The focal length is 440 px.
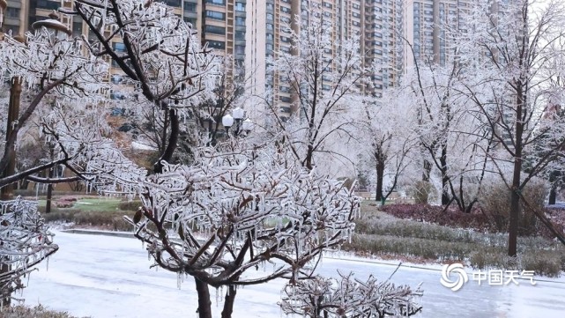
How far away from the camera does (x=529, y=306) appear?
695 cm

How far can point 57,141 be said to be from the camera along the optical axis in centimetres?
292

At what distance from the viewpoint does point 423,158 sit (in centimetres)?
2247

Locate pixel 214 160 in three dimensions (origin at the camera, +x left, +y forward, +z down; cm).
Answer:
(40, 260, 1)

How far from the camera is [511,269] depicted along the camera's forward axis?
30.4 ft

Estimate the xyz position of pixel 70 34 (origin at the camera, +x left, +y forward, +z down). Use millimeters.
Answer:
(1837, 3797, -1079)

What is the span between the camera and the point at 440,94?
60.8ft

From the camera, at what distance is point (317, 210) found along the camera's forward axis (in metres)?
2.10

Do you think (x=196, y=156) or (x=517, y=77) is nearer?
(x=196, y=156)

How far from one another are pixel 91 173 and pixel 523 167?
87.0 feet

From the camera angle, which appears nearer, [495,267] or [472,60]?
[495,267]

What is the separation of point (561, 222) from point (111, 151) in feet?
55.1

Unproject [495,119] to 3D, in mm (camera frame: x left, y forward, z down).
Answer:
(-5329, 10922, -991)

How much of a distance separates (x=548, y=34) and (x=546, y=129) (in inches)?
92.9

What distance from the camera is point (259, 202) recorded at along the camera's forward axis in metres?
1.89

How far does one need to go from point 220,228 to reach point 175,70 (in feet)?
4.78

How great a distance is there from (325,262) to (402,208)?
27.2 feet

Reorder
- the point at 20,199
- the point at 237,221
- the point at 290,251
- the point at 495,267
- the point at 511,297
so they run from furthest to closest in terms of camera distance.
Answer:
the point at 495,267, the point at 511,297, the point at 20,199, the point at 290,251, the point at 237,221

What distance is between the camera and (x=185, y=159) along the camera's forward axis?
19.1m

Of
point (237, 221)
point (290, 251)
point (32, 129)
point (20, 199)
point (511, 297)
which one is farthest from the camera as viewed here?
point (32, 129)

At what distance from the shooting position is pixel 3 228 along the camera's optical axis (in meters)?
3.19

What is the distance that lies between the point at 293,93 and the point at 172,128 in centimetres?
5267
